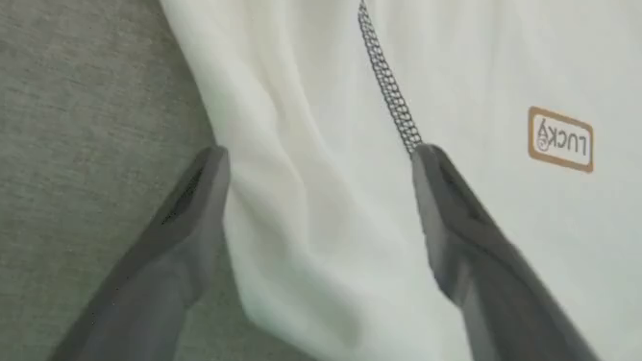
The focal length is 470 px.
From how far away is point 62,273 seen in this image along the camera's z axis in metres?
0.122

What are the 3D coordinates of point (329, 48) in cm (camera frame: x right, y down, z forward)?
(0.2, -4.2, 14.7)

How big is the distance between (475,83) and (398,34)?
0.041m

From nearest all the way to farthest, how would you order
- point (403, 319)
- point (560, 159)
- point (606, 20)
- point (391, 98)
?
point (403, 319), point (391, 98), point (560, 159), point (606, 20)

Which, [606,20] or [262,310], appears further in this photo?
[606,20]

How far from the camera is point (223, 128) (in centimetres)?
13.4

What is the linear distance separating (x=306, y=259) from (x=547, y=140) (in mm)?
136

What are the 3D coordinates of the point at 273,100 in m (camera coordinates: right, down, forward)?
(-0.015, -0.024, 0.141)

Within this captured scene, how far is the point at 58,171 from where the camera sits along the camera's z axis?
121 millimetres

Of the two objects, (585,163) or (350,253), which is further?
(585,163)

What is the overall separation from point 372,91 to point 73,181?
100mm

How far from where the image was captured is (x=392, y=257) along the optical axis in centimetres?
14.6

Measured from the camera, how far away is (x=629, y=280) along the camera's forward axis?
0.754ft

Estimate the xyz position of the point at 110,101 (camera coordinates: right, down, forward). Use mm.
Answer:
(-59, -22, 127)

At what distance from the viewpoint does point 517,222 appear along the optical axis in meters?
0.197

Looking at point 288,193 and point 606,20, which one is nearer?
point 288,193

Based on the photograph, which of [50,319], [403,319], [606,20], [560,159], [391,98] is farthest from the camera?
[606,20]

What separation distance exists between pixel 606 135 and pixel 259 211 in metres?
0.191

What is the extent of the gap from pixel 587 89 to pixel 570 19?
3.6 centimetres

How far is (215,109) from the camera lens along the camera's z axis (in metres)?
0.134

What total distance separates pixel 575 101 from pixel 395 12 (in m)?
0.107

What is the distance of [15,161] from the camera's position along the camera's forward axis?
0.117m

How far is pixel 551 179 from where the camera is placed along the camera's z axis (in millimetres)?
211
